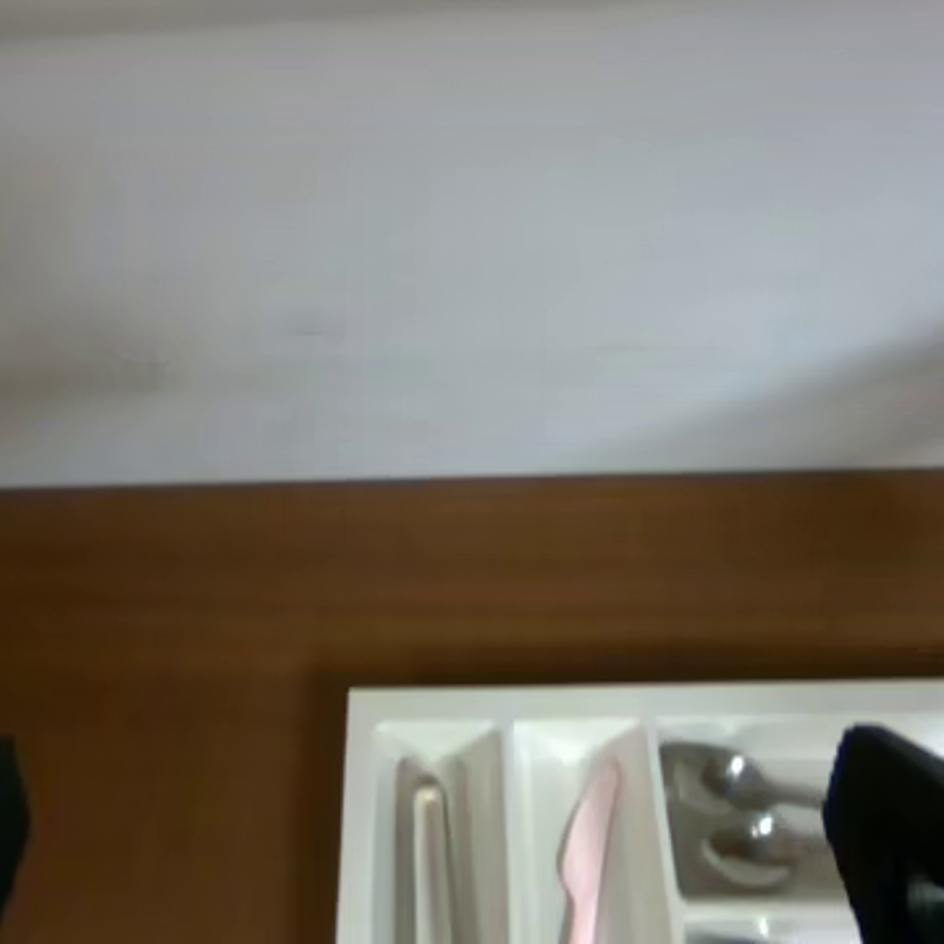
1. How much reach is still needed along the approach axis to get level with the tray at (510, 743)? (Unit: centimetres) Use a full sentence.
Depth-wise, along the approach, the tray at (510, 743) lies in front of the fingers by 30.1 centimetres.
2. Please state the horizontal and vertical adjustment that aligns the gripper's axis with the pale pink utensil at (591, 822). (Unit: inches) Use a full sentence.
The in-plane displacement from the gripper axis to the pale pink utensil at (591, 822) amounts to 3.7 inches right and 13.1 inches down.
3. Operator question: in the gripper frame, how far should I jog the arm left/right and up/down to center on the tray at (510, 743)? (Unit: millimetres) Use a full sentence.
To line the gripper up with the tray at (510, 743) in its own frame, it should move 45 millimetres right and 283 millimetres down.
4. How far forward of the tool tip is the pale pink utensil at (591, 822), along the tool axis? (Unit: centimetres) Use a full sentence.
Only counting the approach direction, the pale pink utensil at (591, 822) is forward of the fingertip plane by 28.8 centimetres.
